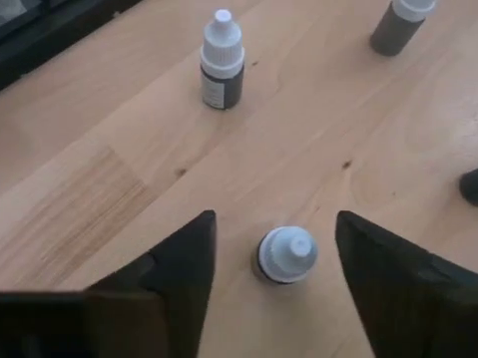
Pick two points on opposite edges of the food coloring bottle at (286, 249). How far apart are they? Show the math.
Physical size ≈ 1.9 cm
Opposite edges: (286, 226), (286, 283)
Size in pixels = 283 − 226 = 57 px
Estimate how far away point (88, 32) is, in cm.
17.5
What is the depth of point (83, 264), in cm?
13.0
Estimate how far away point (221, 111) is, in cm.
16.0
